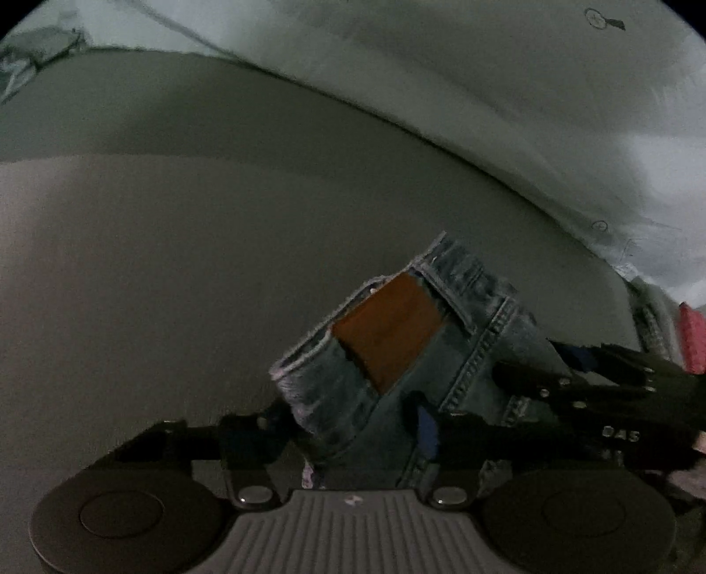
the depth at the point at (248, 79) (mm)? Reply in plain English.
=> The point at (248, 79) lies at roughly 278 mm from the camera.
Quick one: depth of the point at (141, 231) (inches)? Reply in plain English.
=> From the viewpoint of this photo, the point at (141, 231) is 6.1 in away.
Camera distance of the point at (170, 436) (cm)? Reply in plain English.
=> The range from the camera to the point at (170, 436) is 8.2 cm.
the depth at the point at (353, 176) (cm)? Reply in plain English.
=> In camera coordinates, the point at (353, 176) has a depth of 24.4 cm.
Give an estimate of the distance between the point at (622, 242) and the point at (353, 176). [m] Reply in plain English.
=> The 3D distance between the point at (622, 242) and the point at (353, 176) comes to 0.502 m.
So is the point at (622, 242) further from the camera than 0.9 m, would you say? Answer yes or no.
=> No.
